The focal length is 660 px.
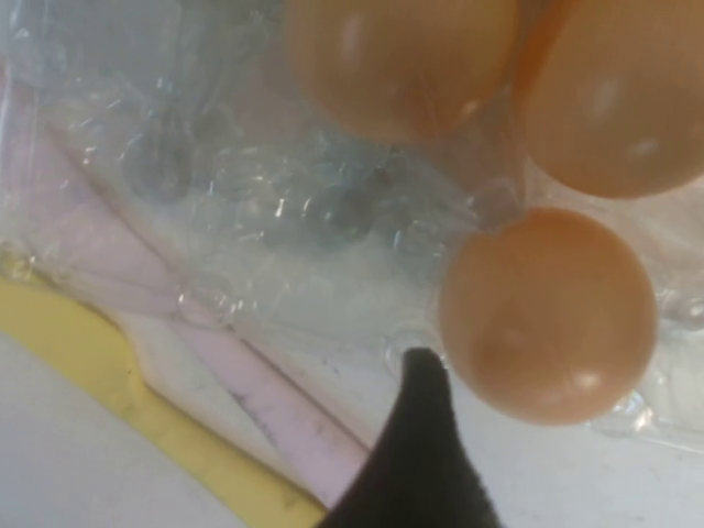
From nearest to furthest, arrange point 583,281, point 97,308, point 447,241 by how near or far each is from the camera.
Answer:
point 583,281 → point 447,241 → point 97,308

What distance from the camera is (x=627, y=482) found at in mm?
196

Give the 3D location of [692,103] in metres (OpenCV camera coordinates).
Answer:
(0.058, -0.028, 0.111)

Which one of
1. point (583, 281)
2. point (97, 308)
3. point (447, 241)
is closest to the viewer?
point (583, 281)

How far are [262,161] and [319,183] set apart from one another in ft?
0.051

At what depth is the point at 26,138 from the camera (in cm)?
17.6

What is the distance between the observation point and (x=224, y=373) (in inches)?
7.59

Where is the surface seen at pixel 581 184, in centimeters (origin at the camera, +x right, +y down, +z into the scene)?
(4.6, -1.7, 12.8)

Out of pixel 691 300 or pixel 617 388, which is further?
pixel 691 300

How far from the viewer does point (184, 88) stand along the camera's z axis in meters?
0.162

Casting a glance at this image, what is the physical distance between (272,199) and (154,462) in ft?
0.312

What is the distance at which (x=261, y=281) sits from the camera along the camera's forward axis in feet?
0.597

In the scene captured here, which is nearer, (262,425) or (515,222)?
(515,222)

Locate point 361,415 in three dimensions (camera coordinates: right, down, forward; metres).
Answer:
(0.005, 0.042, 0.195)

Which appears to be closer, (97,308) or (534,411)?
(534,411)

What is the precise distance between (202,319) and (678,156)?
0.412 feet

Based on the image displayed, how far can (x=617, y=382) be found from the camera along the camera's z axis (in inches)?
4.90

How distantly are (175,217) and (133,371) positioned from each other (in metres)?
0.050

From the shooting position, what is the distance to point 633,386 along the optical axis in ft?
0.424

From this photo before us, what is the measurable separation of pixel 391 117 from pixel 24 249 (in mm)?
120

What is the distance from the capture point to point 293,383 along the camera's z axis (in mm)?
192

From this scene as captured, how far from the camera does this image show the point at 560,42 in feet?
0.378
